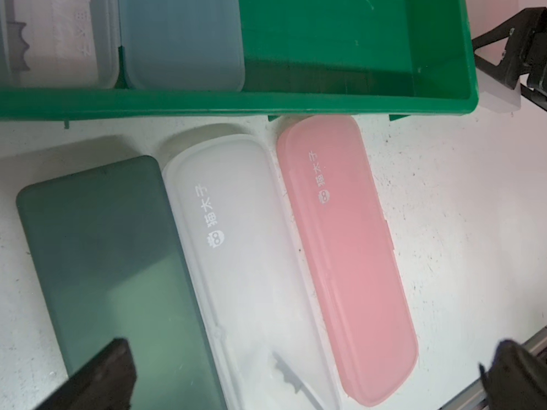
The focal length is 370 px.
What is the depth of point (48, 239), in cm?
18.2
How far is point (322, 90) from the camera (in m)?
0.308
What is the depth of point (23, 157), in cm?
19.8
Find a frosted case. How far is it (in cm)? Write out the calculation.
Position in the image: (251, 289)
Edge pixels: (205, 323), (307, 294)
Apparent size = √((307 - 205)² + (323 - 294)²) = 106 px
Physical size ≈ 7.3 cm
Depth = focal length · physical size / apparent size = 370 · 7.3 / 106 = 25.5 cm
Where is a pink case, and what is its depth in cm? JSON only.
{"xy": [324, 163], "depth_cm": 28.4}
